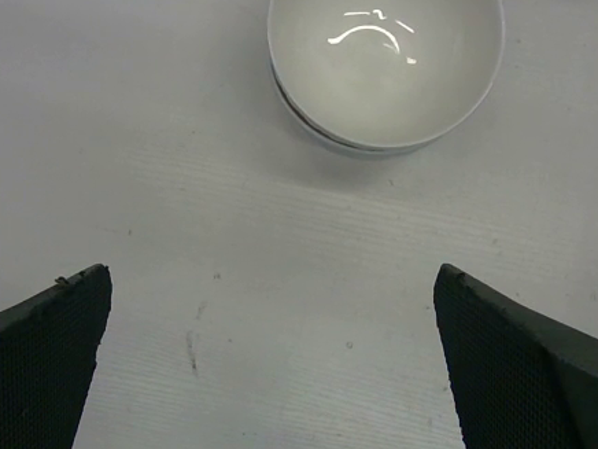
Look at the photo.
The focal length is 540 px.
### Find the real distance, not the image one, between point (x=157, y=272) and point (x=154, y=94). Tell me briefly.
About 4.5 inches apart.

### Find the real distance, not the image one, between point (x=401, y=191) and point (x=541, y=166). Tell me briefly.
About 3.7 inches apart.

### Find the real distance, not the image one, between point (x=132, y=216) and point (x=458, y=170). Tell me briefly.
About 8.2 inches apart.

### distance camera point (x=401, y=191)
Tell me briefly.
About 13.4 inches.

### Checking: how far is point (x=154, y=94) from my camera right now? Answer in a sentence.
I'd say 13.5 inches.

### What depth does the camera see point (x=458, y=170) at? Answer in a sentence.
The depth is 13.5 inches.

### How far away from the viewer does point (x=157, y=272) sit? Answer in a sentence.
It's roughly 13.0 inches from the lens.

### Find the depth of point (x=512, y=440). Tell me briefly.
About 3.8 inches.

